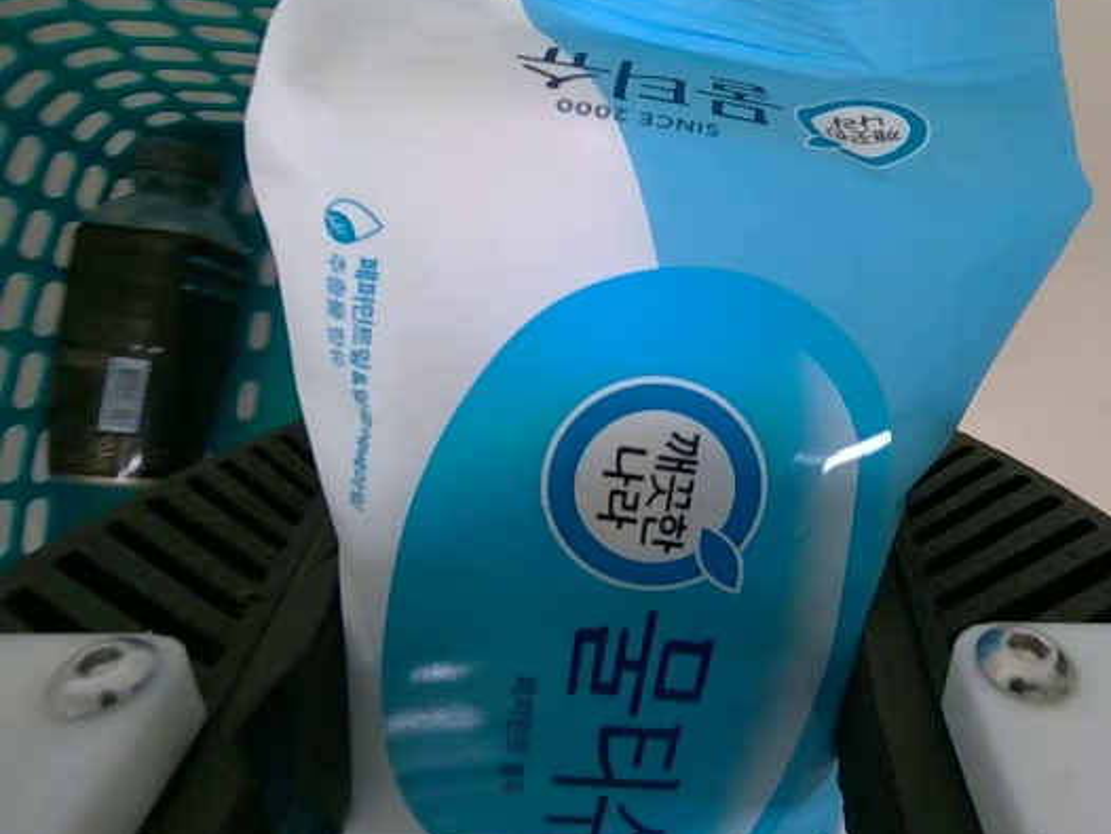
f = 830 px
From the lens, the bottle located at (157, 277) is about 37.3cm away.
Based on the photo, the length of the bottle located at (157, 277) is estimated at 17.6cm.
